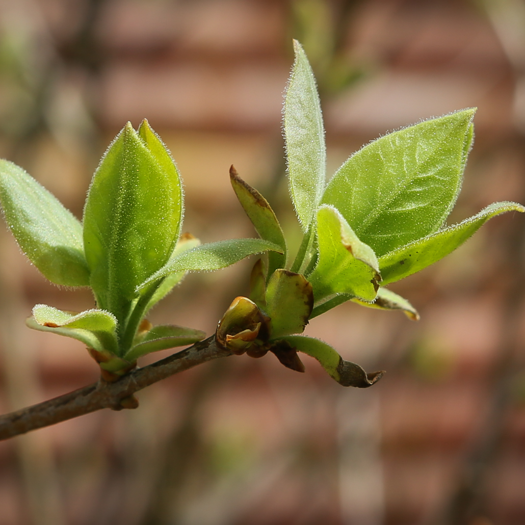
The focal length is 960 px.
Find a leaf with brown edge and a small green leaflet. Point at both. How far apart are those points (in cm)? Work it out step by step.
Leaf with brown edge: pixel (261, 218), depth ≈ 14.0 cm
Small green leaflet: pixel (131, 215), depth ≈ 13.9 cm
Difference in the image plane ≈ 1.9 cm
Depth difference = 14.0 − 13.9 = 0.1 cm
Distance = √(difference in the image plane² + depth difference²) = √(1.9² + 0.1²) = 1.9 cm
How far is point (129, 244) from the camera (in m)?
0.140
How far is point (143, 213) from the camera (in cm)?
13.8
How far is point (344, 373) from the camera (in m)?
0.134
